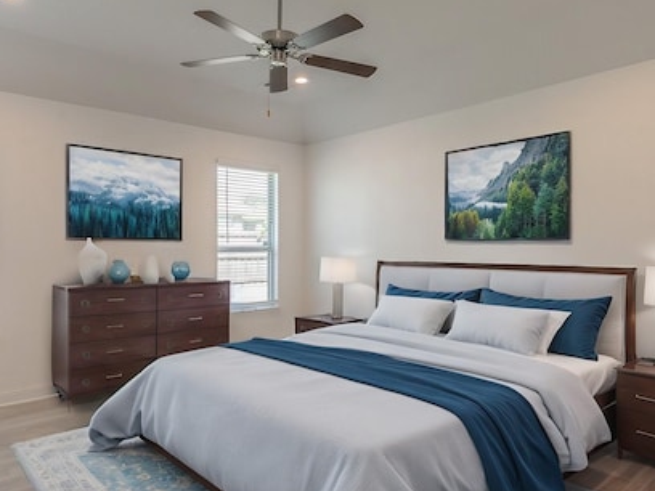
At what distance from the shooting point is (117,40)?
12.0 feet

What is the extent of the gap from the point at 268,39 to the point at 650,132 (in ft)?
9.12

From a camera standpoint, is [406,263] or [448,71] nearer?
[448,71]

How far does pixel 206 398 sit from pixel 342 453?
3.20 feet

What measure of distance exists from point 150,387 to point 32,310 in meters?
1.80

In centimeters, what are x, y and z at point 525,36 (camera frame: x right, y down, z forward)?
(143, -153, 374)

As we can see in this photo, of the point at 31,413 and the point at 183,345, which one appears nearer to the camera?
the point at 31,413

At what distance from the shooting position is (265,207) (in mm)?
6008

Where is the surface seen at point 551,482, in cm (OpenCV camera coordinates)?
(106, 113, 252)

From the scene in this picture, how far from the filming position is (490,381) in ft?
9.23

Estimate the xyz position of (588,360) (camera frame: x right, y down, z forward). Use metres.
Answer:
(1.73, 0.76, 3.53)

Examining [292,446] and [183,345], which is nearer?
[292,446]

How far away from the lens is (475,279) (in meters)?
4.52

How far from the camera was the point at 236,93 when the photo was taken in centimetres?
493

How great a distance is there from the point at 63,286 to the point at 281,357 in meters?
2.18

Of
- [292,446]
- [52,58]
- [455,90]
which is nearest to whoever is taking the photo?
[292,446]

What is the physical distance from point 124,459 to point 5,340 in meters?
1.80

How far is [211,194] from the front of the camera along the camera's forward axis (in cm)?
539

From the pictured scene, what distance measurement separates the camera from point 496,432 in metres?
2.36

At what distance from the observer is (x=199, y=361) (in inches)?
120

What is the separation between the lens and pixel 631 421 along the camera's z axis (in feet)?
10.8

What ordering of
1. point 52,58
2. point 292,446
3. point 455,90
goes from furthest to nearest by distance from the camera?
point 455,90, point 52,58, point 292,446

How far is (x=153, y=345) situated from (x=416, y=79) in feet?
11.0
